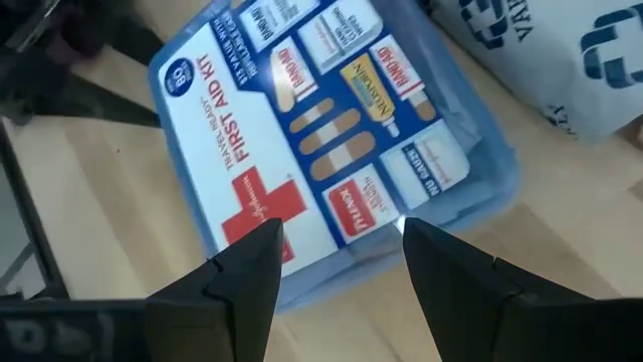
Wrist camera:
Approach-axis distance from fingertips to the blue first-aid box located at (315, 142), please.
Around 3.4cm forward.
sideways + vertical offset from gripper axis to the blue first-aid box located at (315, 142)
The gripper should go 1.3cm to the left and 2.4cm up.
